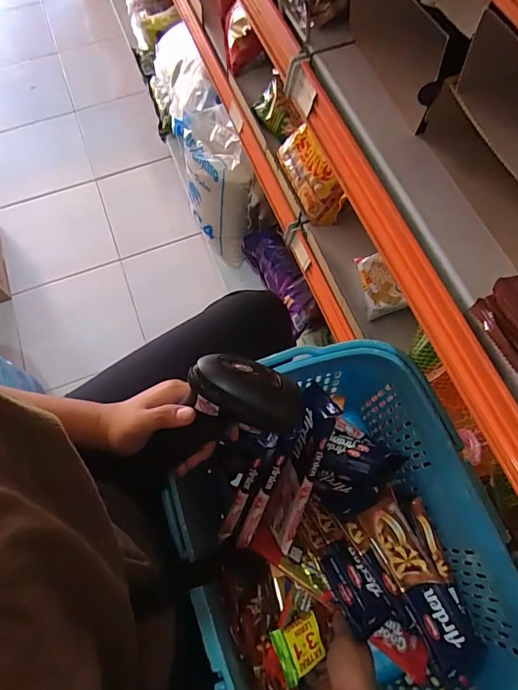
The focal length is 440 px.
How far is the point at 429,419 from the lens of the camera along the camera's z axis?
1.459 ft

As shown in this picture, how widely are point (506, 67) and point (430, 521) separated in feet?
1.42

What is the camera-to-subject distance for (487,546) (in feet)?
1.36

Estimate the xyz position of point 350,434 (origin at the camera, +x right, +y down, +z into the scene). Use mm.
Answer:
(108, 105, 510)

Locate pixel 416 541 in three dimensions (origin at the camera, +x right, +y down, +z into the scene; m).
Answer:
(0.180, 0.225, 0.494)

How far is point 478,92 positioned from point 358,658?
0.49 meters

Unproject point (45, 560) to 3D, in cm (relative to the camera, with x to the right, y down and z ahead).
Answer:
(-10.4, 10.6, 21.8)

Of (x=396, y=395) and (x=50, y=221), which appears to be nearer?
(x=396, y=395)

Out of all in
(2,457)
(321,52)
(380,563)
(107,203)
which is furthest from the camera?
(107,203)

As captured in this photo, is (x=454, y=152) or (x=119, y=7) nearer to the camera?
(x=454, y=152)

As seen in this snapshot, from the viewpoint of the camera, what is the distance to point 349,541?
0.49 metres

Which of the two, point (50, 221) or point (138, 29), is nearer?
point (138, 29)

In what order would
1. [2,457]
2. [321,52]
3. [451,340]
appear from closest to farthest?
[2,457] → [451,340] → [321,52]

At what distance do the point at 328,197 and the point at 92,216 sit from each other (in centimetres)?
114.2

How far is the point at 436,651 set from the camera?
1.453 ft

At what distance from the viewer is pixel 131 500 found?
1.310 feet

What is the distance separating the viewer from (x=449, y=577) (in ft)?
1.57

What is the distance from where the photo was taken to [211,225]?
1.01 meters

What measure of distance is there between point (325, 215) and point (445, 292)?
338 mm

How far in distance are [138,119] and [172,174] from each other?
8.36 inches

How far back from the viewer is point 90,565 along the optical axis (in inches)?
10.04

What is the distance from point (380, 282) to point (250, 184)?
417mm

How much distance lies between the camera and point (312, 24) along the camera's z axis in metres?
0.41
